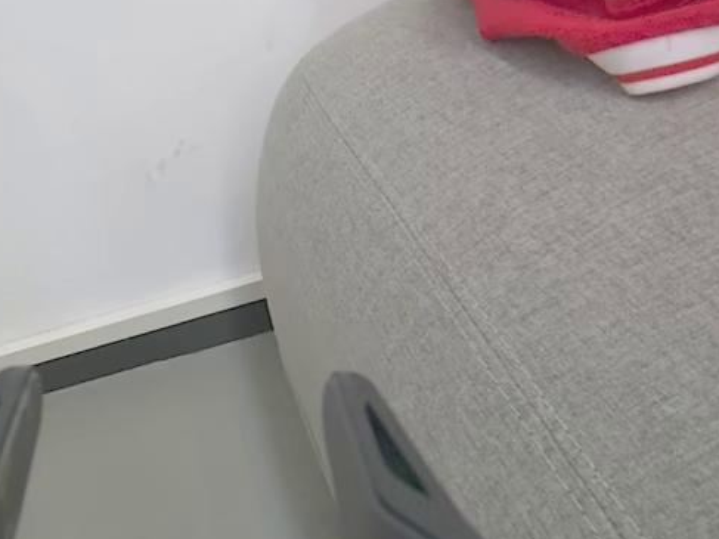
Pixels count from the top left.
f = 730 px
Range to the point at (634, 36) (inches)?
It's roughly 10.7 inches from the lens.
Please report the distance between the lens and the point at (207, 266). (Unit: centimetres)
65.7 centimetres from the camera.
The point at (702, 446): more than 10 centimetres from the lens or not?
yes
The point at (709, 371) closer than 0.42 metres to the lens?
yes
